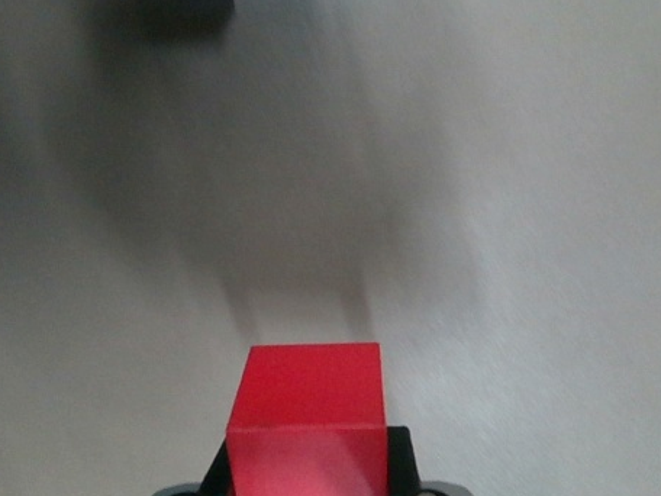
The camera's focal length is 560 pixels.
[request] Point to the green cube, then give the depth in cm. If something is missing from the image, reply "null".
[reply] null
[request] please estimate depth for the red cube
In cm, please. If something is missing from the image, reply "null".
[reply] The depth is 12.7 cm.
